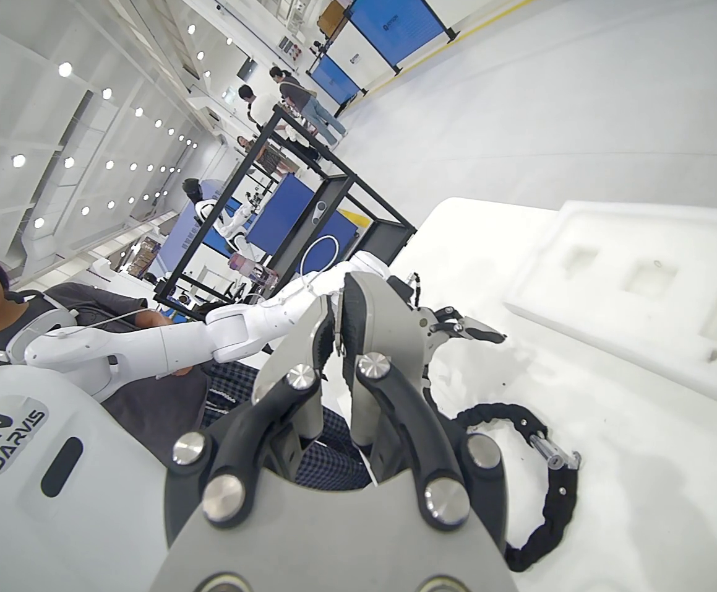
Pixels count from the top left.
The depth of the lock at 545,452 is 351 millimeters.
The vector from point 445,7 to point 448,347 has a length of 4189 millimeters.
Relative to the camera, point 445,7 is deeper than point 650,314 by 2731 millimeters.
